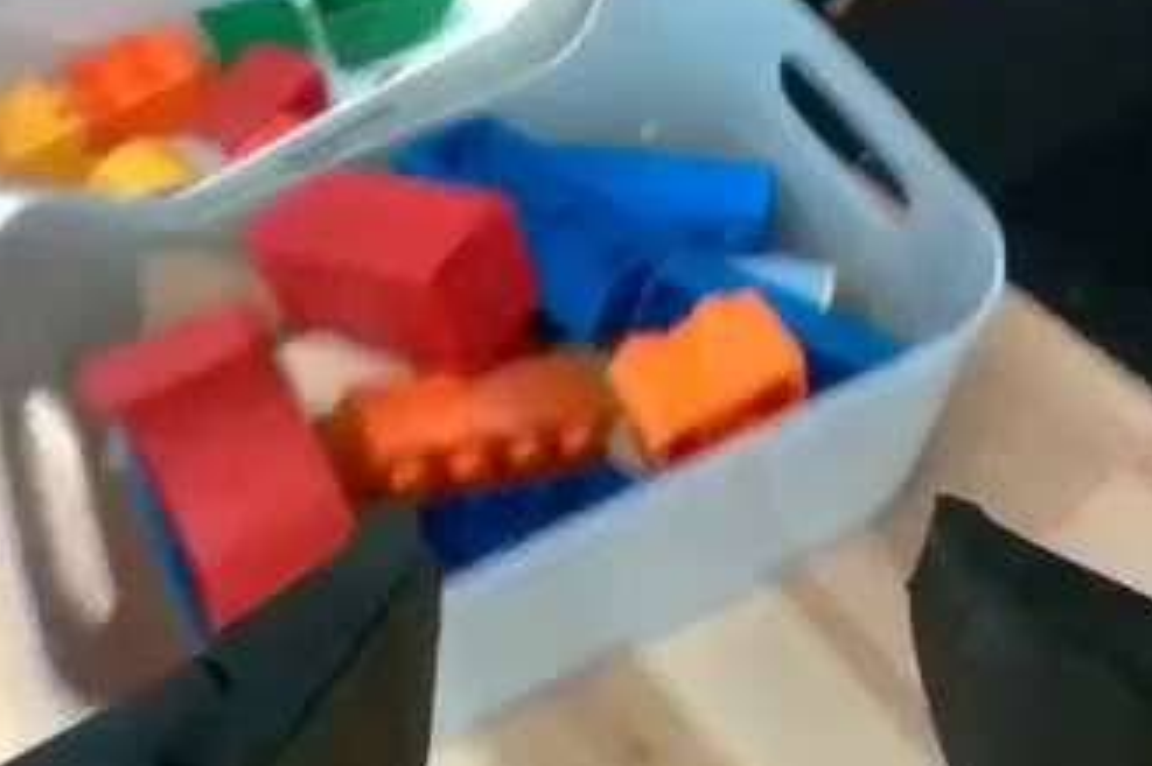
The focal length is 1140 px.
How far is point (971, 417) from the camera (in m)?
0.286
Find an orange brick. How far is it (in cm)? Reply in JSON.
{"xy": [141, 78], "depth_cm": 34.9}
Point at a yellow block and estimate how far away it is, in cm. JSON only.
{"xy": [40, 141], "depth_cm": 33.7}
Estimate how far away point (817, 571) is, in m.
0.270
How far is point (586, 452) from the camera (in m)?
0.236
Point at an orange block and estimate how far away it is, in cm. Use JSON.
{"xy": [709, 376], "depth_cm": 23.1}
